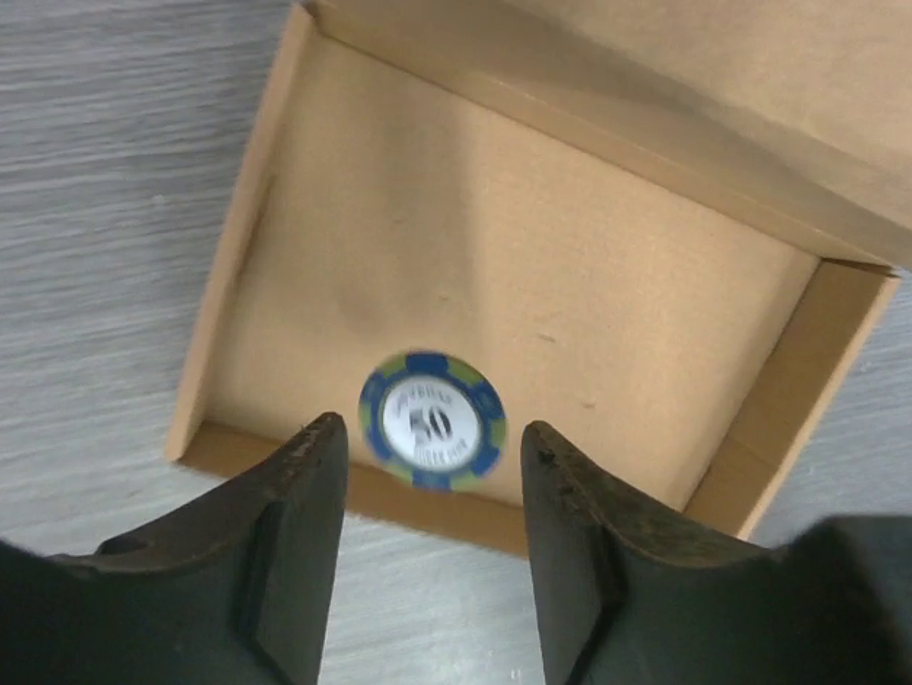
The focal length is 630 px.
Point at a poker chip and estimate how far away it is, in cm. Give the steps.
Position in the image: (430, 402)
Edge pixels: (363, 386), (500, 454)
Apparent size = √((500 − 363)² + (454 − 386)²) = 153 px
True size ≈ 3.7 cm
Distance = focal length × true size ÷ apparent size = 630 × 3.7 ÷ 153 = 15.2 cm
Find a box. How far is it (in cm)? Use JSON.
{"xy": [498, 213], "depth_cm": 20.6}
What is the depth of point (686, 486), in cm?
25.4
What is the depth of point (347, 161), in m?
0.193
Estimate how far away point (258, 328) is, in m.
0.206
